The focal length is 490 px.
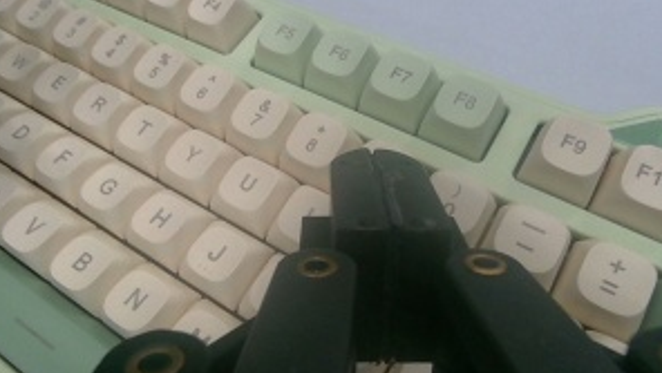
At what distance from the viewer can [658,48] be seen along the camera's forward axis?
0.18 m

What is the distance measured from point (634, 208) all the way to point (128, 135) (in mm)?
131

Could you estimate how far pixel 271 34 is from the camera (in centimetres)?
14.6

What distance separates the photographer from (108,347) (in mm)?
111

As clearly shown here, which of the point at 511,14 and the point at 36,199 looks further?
the point at 511,14

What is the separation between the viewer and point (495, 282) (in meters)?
0.07

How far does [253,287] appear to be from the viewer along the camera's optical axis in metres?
0.11

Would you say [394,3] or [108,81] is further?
[394,3]

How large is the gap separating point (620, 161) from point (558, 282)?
0.03 meters

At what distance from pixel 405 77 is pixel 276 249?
0.06 meters

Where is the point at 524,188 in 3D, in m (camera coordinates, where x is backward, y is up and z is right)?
(-0.121, -0.001, 0.049)

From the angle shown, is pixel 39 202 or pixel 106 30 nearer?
pixel 39 202

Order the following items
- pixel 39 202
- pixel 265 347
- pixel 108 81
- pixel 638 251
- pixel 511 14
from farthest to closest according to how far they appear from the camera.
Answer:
pixel 511 14 > pixel 108 81 > pixel 39 202 > pixel 638 251 > pixel 265 347

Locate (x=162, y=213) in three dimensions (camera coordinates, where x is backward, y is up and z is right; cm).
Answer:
(-12.5, -0.7, -4.3)

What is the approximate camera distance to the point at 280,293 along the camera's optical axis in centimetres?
6.5

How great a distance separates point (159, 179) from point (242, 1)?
0.208 ft

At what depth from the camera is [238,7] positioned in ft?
0.51

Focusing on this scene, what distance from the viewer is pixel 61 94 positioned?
0.15m

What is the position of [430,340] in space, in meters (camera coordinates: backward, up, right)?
(-0.077, -0.025, 0.016)

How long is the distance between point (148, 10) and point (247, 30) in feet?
0.12

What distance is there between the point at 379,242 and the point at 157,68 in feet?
0.34

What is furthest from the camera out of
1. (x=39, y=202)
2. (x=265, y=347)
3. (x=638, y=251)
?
(x=39, y=202)

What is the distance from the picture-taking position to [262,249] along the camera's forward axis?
118 millimetres
